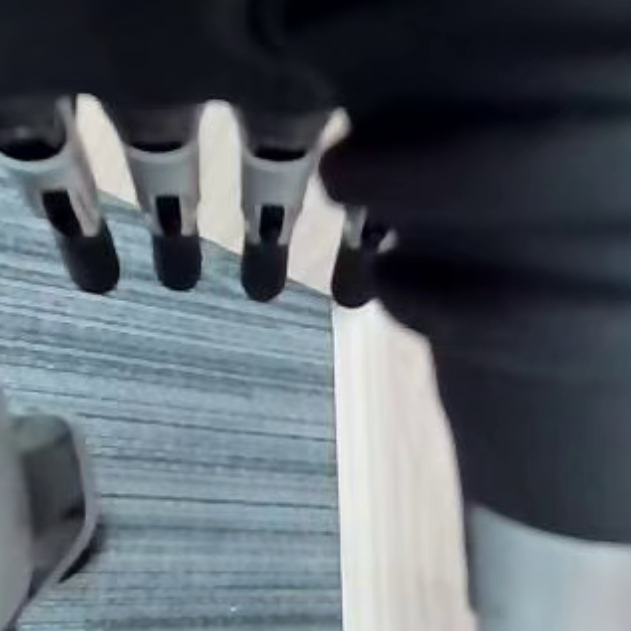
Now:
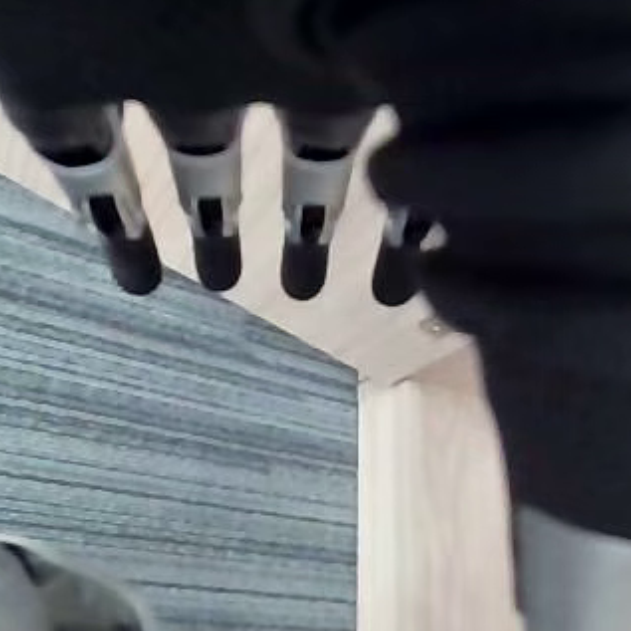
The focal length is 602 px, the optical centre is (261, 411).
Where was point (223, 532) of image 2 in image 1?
[212, 451]
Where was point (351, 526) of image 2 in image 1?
[330, 441]
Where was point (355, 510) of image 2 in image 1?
[333, 426]
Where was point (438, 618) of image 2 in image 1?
[409, 512]
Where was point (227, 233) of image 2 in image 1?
moved
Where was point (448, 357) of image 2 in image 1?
hidden
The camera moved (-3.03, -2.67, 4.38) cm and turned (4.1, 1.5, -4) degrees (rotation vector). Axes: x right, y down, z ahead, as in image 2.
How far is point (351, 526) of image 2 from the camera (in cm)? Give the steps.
Same point in image 1: (330, 441)
Lens distortion: small
With the camera's turn undone = (330, 441) rotated by (-4.1, -1.5, 4) degrees = (311, 488)
Parallax in x = 311 - 351 = -40 px
Pixels from centre = 311 - 261 = 50 px
Depth = (focal length × move right - pixels from centre × move ahead) / parallax = (602 × (-3.03) - 50 × 4.38) / (-40) = (-1824.06 - 219) / (-40) = -2043.06 / (-40) = 51.1 cm
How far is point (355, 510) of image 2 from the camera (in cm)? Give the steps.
Same point in image 1: (333, 426)
Lens distortion: small
With the camera's turn undone = (333, 426) rotated by (-4.1, -1.5, 4) degrees = (315, 474)
Parallax in x = 315 - 355 = -40 px
Pixels from centre = 315 - 261 = 54 px
Depth = (focal length × move right - pixels from centre × move ahead) / parallax = (602 × (-3.03) - 54 × 4.38) / (-40) = (-1824.06 - 236.52) / (-40) = -2060.58 / (-40) = 51.5 cm
